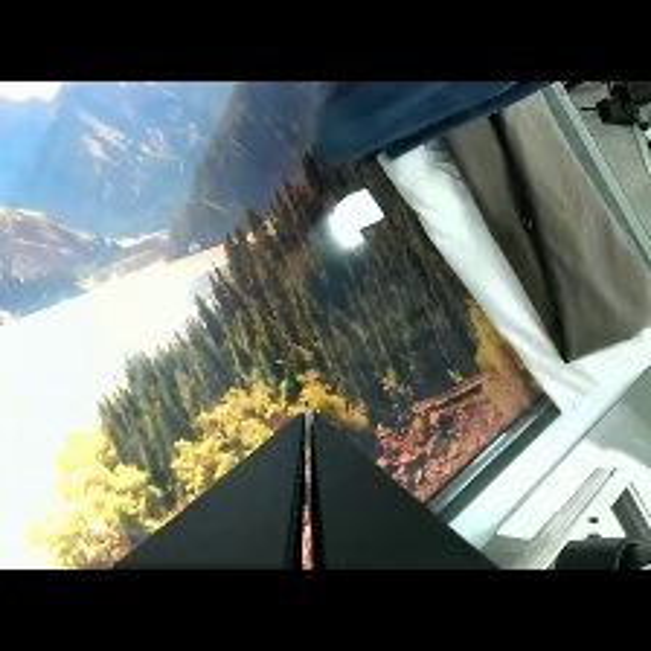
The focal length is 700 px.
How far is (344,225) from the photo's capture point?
0.716 m

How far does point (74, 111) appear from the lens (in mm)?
587

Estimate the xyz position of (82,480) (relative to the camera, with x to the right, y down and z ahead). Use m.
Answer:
(-0.161, 0.105, 0.508)

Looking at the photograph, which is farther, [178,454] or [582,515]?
[582,515]

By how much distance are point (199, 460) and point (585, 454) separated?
48.8 centimetres

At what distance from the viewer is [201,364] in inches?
23.04

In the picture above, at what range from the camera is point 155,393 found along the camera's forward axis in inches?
21.88

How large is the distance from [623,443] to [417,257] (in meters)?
0.359

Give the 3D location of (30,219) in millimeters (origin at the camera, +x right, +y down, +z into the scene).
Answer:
(-211, -91, 541)

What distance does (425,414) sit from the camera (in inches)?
27.68

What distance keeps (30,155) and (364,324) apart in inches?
13.27

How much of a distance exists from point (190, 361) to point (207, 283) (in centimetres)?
7.5

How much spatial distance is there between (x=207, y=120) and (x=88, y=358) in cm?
26.6

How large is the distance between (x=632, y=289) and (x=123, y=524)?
66.7cm

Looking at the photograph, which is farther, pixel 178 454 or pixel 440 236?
pixel 440 236

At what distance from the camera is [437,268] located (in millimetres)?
770

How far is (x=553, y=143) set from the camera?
878 mm

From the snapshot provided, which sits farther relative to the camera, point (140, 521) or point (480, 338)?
point (480, 338)

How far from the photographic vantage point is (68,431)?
0.512 metres

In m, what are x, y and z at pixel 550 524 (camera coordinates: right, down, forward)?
(0.266, 0.202, 0.751)

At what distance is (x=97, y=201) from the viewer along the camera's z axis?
0.575 m
